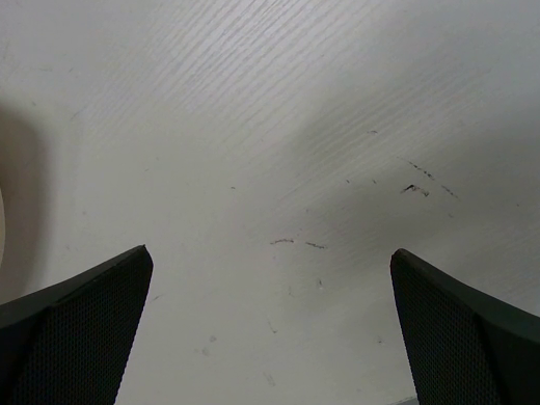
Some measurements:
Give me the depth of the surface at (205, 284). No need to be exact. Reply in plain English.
From where the picture was taken, the surface at (205, 284) is about 28 centimetres away.
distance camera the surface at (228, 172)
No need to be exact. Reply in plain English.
The camera sees the surface at (228, 172) at a depth of 25 centimetres.
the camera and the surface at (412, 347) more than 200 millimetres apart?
No.
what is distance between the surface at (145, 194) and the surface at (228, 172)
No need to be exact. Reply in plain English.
The estimated distance from the surface at (228, 172) to the surface at (145, 194) is 6 centimetres.
